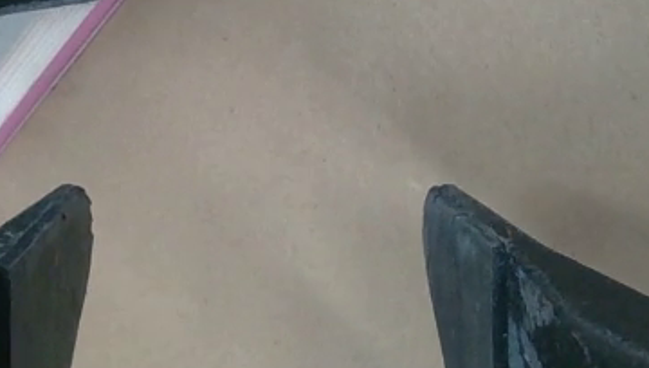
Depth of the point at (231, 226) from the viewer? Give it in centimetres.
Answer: 23.1 cm
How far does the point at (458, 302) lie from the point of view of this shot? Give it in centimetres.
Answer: 12.8 cm
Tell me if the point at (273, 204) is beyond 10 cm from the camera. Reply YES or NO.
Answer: YES
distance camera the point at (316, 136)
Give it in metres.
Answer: 0.214 m
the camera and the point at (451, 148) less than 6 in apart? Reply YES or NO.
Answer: NO
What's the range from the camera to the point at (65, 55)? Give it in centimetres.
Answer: 24.7 cm
